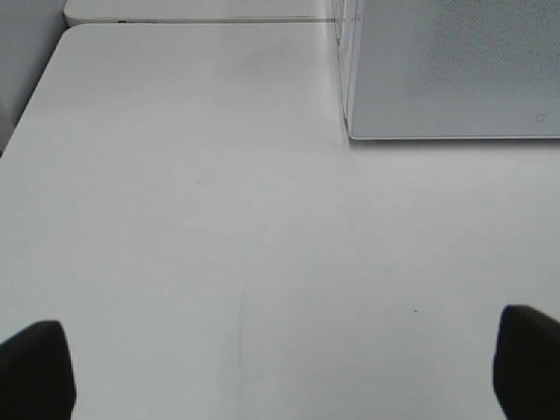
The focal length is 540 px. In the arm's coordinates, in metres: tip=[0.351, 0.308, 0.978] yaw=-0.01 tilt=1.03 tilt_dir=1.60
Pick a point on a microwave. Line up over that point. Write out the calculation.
Microwave: pixel (433, 68)
Where the gripper would land: below the image
Offset right in the image ~ 0.122 m
Offset up in the image ~ 0.353 m
Image right, in the arm's axes = (cos(yaw), sin(yaw)) = (cos(-0.01), sin(-0.01)) = (1.000, -0.010)
Image up, in the arm's axes = (-sin(yaw), cos(yaw)) = (0.010, 1.000)
Move = offset right * image right + offset up * image up = 0.122 * (1.000, -0.010) + 0.353 * (0.010, 1.000) = (0.126, 0.352) m
New position = tip + move = (0.351, 0.308) + (0.126, 0.352) = (0.477, 0.660) m
Distance to move = sqrt(0.126**2 + 0.352**2) = 0.374 m
Lined up before moving (within 0.02 m)? 0.374 >= 0.02, so no
